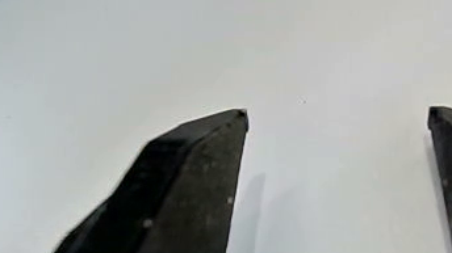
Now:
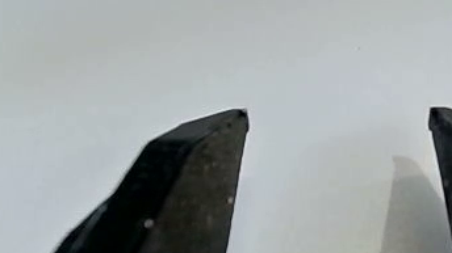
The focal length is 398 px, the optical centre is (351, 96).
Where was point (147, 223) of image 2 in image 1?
on the gripper
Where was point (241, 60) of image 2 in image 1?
hidden
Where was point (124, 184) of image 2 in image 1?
on the gripper
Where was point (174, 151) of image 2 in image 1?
on the gripper
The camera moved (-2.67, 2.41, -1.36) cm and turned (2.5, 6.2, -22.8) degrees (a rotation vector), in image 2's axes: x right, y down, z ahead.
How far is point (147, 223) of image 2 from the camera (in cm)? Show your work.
Match in image 1: it moves with the camera, so can't triangulate
Depth by eye ~ 6.0 cm
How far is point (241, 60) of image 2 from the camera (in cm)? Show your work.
Match in image 1: hidden, so can't triangulate
Depth by eye ~ 16.1 cm
